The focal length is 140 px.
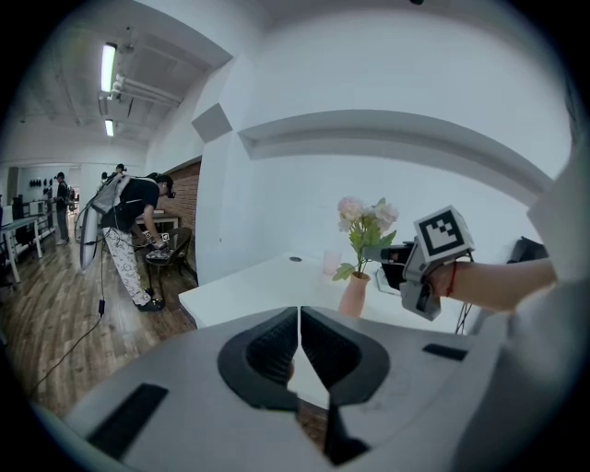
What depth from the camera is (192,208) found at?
1448mm

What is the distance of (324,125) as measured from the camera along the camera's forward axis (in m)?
0.628

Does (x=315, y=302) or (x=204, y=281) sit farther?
(x=204, y=281)

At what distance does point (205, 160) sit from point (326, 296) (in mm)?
1244

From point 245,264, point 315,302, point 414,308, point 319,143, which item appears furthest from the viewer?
point 245,264

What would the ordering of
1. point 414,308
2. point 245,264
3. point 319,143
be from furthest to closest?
point 245,264 > point 319,143 > point 414,308

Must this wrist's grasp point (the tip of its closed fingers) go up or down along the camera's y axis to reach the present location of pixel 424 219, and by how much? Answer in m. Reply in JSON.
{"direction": "up", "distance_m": 0.075}

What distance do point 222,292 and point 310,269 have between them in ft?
1.223

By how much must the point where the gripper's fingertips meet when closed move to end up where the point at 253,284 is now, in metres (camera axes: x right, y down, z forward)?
(-0.148, 0.109, 0.324)

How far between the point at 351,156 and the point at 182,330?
5.550ft

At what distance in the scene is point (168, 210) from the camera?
6.126 feet

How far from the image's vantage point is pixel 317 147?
70.2 cm

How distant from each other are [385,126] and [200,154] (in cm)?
151.2

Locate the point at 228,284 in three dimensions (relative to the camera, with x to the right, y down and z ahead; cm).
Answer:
(-21.7, 15.6, 40.3)

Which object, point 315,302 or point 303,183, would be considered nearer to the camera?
point 315,302

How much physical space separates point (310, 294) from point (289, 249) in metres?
0.452

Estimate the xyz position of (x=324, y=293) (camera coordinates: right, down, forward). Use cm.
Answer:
(9.1, 19.2, 43.4)

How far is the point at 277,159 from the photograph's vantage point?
2.709 feet

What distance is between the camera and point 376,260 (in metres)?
0.235

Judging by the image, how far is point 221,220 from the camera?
844 millimetres

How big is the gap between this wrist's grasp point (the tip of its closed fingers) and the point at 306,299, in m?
0.316

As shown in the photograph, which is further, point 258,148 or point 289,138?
point 258,148

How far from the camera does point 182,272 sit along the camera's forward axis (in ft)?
5.175

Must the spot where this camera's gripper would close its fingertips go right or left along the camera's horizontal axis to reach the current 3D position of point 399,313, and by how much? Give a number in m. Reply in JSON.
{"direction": "right", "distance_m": 0.311}

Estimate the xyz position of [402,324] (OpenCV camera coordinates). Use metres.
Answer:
(0.295, 0.250, 0.291)

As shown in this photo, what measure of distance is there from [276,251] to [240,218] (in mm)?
363

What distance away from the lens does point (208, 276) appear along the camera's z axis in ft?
3.286
